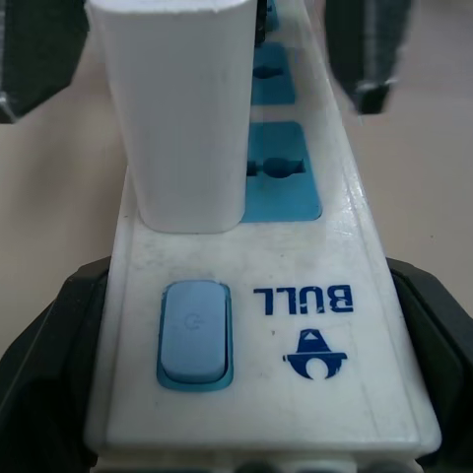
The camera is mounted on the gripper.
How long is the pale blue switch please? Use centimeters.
1.9 cm
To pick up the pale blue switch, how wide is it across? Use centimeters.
1.3 cm
